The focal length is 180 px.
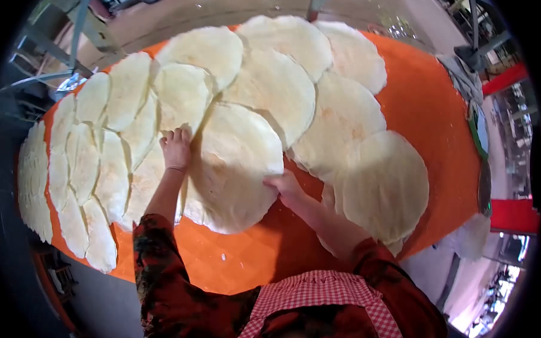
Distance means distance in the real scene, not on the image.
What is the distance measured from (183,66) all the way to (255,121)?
34.1 centimetres

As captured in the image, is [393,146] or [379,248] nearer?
[379,248]

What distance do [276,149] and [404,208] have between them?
0.518 meters

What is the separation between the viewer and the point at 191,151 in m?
0.489

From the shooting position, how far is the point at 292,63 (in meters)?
0.544

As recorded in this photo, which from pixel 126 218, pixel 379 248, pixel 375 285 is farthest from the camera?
pixel 126 218

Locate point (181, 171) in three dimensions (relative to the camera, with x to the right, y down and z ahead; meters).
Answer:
(-0.235, 0.006, 0.445)

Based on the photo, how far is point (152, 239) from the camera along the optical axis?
26.4cm

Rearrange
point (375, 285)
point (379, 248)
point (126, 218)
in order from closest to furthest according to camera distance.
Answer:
point (375, 285) < point (379, 248) < point (126, 218)

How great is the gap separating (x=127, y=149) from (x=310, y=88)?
25.48 inches

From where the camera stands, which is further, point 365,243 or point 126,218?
point 126,218

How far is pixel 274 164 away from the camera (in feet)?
1.631

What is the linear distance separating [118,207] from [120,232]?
0.331 feet

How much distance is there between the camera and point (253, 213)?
0.486 meters

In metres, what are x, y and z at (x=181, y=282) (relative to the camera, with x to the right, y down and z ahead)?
(-0.147, 0.190, 0.237)

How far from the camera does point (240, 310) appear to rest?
24.3 centimetres

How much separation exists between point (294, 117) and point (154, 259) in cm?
50.0

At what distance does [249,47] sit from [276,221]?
590 mm

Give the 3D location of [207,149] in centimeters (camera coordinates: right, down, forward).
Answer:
(-17.9, -5.7, 50.4)

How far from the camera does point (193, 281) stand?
1.625 feet

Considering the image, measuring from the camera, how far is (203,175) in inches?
19.73

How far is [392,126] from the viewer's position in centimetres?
56.2

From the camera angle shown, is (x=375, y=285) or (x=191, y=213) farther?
(x=191, y=213)
